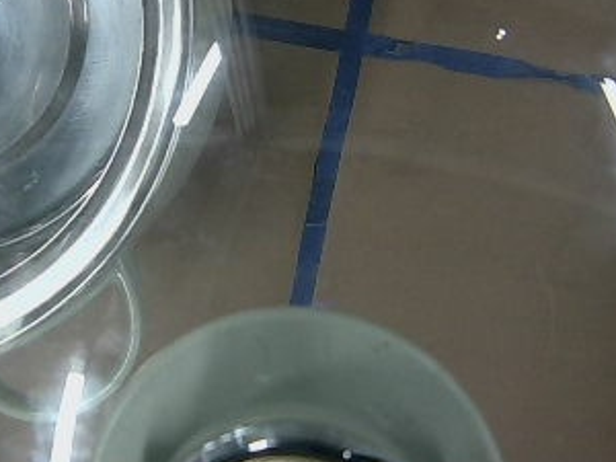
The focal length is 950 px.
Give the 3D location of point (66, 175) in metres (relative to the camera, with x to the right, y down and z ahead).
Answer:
(-0.096, -0.022, 0.371)

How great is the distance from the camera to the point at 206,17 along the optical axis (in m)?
0.359

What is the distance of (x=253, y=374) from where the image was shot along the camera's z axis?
0.161 meters

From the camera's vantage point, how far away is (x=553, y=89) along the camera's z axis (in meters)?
0.425

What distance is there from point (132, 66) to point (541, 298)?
0.213 meters

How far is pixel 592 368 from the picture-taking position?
45.3 cm

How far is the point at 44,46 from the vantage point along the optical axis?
1.227ft

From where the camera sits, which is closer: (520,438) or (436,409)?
(436,409)

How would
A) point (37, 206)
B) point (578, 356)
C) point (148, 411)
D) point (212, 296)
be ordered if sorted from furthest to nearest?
point (578, 356), point (212, 296), point (37, 206), point (148, 411)

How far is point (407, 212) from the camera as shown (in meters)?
0.434

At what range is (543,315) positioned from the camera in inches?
17.58

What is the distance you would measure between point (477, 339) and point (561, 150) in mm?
94

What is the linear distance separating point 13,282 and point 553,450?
267 millimetres

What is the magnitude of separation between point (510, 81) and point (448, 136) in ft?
0.117

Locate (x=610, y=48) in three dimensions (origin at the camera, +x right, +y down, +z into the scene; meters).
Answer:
(0.131, -0.080, 0.424)

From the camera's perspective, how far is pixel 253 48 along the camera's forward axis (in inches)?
16.29

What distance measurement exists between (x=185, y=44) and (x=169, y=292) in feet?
0.357

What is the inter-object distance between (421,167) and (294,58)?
0.075m

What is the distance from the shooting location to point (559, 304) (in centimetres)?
44.6

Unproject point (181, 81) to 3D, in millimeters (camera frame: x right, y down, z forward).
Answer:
(-48, -57, 358)

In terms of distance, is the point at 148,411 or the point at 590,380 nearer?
the point at 148,411

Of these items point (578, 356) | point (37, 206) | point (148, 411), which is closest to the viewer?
point (148, 411)

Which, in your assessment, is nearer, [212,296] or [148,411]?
[148,411]
